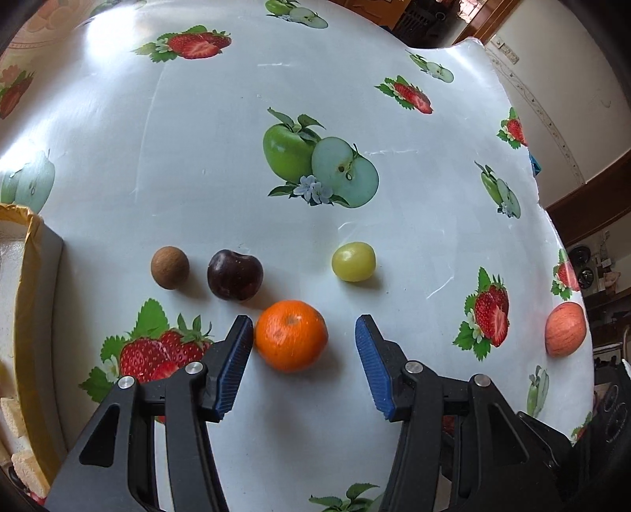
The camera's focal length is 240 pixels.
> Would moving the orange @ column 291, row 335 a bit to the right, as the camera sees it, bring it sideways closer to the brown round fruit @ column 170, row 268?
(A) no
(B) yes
A
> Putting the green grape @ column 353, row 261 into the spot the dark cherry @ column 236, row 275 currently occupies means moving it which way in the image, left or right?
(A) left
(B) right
A
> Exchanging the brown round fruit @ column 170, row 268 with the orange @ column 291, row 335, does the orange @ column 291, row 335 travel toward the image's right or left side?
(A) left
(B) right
A
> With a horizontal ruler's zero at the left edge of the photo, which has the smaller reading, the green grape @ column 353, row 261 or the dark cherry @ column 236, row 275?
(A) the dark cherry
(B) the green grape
A
